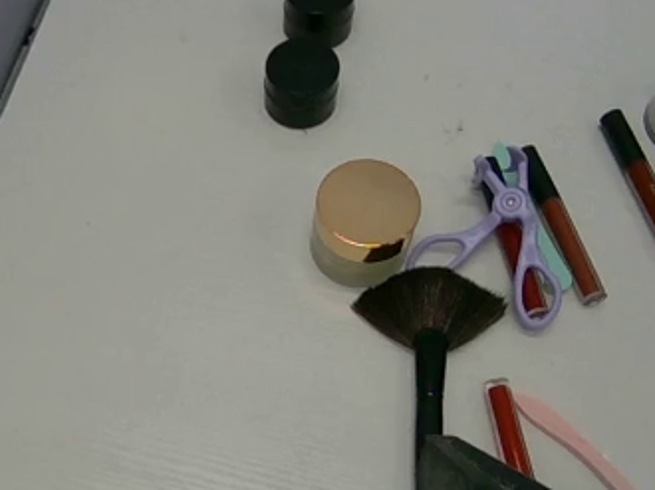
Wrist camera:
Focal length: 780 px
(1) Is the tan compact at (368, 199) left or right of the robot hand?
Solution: right
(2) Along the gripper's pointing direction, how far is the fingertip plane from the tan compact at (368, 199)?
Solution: 24.2 centimetres
